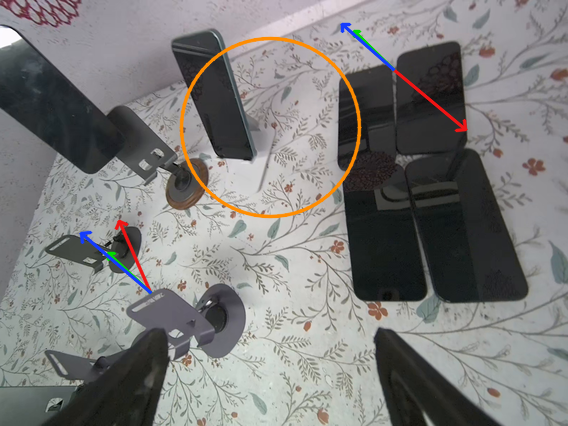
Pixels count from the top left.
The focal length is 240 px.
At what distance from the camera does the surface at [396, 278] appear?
about 260 mm
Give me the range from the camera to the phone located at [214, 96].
about 282 mm
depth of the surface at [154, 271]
about 396 mm
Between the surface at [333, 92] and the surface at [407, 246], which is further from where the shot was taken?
the surface at [333, 92]
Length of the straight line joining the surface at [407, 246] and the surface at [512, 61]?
about 244 mm
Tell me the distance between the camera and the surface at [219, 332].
about 318 mm
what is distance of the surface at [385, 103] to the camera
about 321 mm
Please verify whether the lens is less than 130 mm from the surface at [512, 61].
no
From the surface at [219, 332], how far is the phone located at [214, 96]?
about 285 mm
